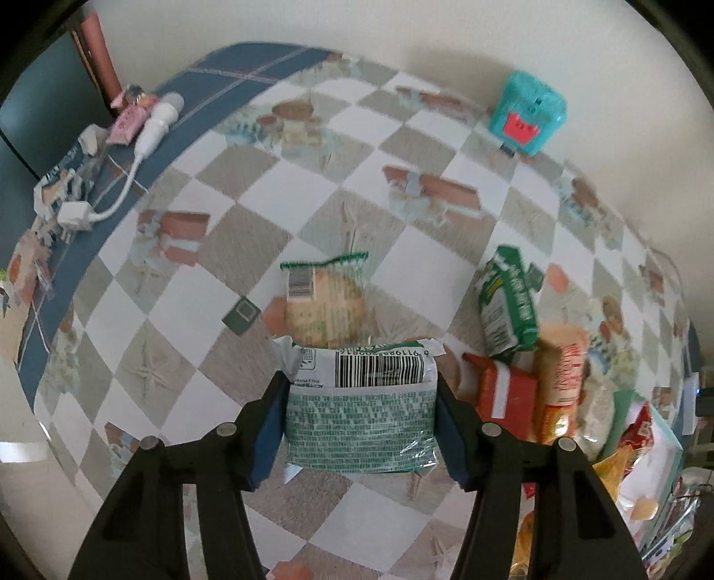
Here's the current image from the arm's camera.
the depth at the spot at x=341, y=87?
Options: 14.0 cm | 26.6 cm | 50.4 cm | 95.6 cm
26.6 cm
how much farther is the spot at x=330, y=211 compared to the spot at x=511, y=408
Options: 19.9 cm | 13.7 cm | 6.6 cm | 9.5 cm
6.6 cm
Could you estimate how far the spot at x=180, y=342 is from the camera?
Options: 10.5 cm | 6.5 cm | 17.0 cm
17.0 cm
